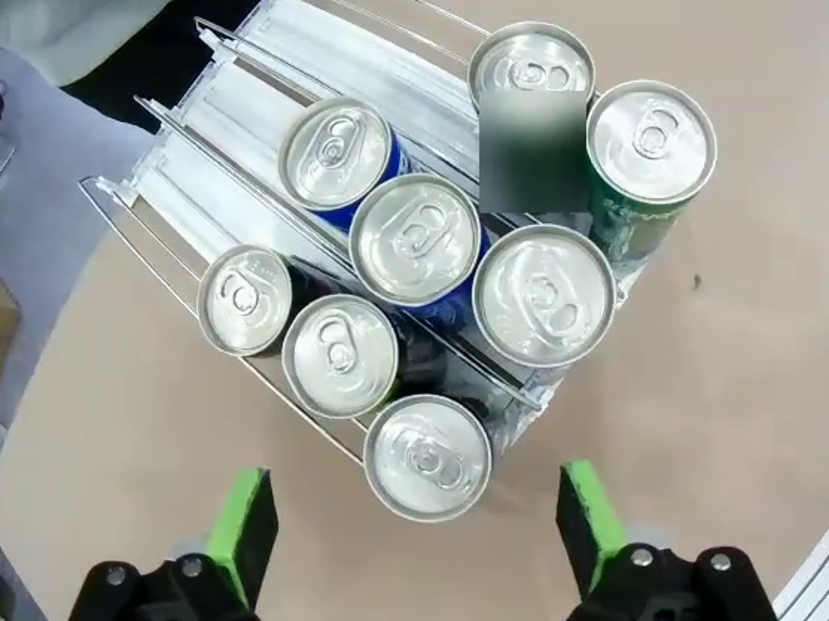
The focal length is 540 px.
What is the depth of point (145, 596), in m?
0.087
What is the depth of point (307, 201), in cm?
21.6
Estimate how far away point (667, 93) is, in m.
0.183
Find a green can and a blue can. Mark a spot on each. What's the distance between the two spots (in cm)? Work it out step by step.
Green can: at (651, 139), depth ≈ 18.3 cm
Blue can: at (341, 148), depth ≈ 21.4 cm
Difference in the image plane ≈ 12.0 cm
Depth difference = 21.4 - 18.3 = 3.1 cm
Straight-line distance = √(difference in the image plane² + depth difference²) = √(12.0² + 3.1²) = 12.4 cm
